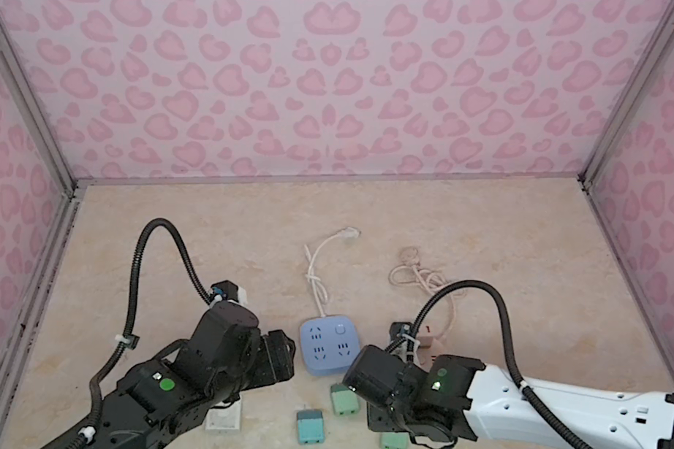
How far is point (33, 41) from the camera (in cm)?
100.3
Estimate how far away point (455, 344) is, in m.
0.966
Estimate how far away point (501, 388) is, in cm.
54.9
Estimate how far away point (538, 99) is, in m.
1.115
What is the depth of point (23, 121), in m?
1.095
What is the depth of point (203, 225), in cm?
115.8
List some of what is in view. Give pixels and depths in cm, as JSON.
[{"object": "teal plug adapter", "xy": [311, 426], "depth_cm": 86.2}, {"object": "white power strip cable", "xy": [349, 233], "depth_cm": 111.2}]
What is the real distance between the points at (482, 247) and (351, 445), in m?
0.486
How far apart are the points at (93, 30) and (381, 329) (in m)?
0.753
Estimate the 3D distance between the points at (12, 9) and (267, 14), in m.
0.440
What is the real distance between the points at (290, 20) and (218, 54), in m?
0.151
